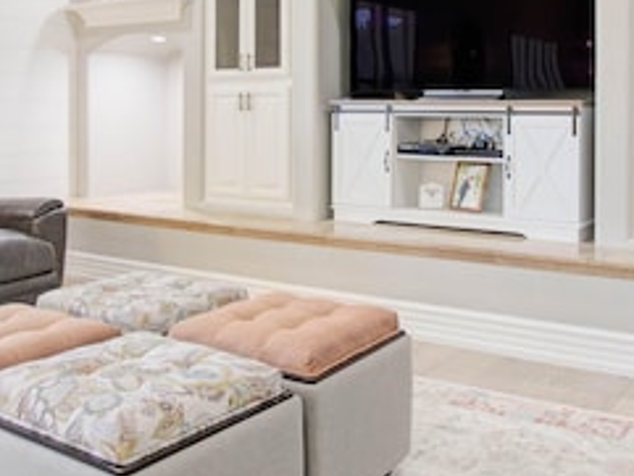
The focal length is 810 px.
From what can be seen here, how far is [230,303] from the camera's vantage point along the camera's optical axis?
272 centimetres

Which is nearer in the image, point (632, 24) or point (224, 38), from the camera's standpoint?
point (632, 24)

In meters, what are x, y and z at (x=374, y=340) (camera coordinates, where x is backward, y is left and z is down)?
(-2.38, -0.17, 0.29)

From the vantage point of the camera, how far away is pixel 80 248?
5.38 meters

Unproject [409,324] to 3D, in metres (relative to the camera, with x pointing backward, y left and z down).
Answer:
(-4.08, -0.46, 0.41)

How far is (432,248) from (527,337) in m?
0.60

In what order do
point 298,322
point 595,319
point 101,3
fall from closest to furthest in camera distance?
point 298,322 < point 595,319 < point 101,3

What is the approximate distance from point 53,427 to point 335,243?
2.64m

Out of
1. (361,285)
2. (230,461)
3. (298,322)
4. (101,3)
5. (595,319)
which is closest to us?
(230,461)

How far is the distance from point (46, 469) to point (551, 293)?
2.56 metres

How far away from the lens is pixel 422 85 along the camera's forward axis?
4.51 metres

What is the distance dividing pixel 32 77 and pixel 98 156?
871mm

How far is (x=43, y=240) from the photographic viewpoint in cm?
419

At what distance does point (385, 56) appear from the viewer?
4.61m

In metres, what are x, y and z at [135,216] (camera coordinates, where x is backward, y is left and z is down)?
(-5.00, 1.12, -0.14)

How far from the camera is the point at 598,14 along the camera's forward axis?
3687 millimetres

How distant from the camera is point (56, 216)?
4.34m

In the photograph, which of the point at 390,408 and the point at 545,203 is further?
the point at 545,203

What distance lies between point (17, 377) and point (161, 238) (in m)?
3.09

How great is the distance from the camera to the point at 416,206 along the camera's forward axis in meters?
4.60

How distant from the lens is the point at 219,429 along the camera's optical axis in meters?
1.81

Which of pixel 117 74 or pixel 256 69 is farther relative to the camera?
pixel 117 74

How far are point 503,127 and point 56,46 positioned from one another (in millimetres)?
3194
